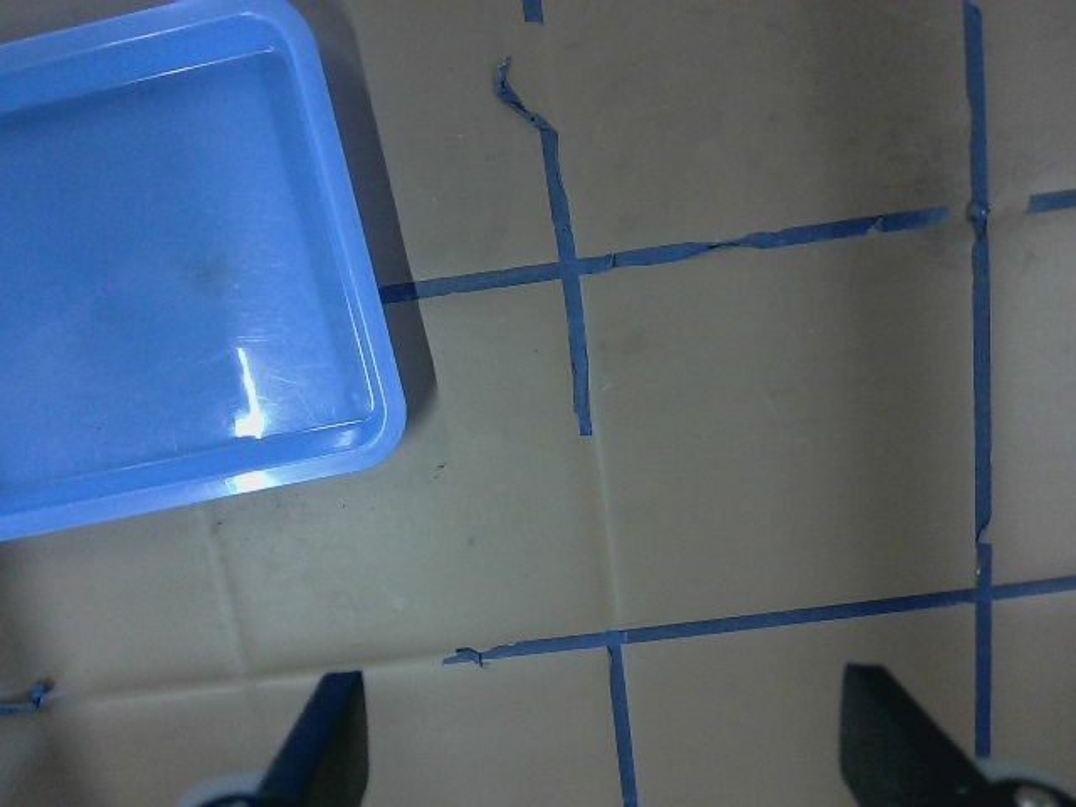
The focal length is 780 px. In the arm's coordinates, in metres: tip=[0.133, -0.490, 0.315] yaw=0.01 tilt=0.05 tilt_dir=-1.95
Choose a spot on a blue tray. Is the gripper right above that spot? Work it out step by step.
Blue tray: at (195, 345)
Spot straight below the gripper: (571, 417)
Error right in the image: about -0.226 m
Error up in the image: about 0.049 m
Image right, in the arm's axes = (cos(yaw), sin(yaw)) = (cos(0.01), sin(0.01)) = (1.000, 0.010)
Image up, in the arm's axes = (-sin(yaw), cos(yaw)) = (-0.010, 1.000)
Move = error right * image right + error up * image up = -0.226 * (1.000, 0.010) + 0.049 * (-0.010, 1.000) = (-0.226, 0.047) m
Goal = tip + move = (0.133, -0.490) + (-0.226, 0.047) = (-0.093, -0.443) m
Length of the move = sqrt((-0.226)^2 + 0.047^2) = 0.231 m
Lined up (within 0.02 m)? 0.231 >= 0.02, so no
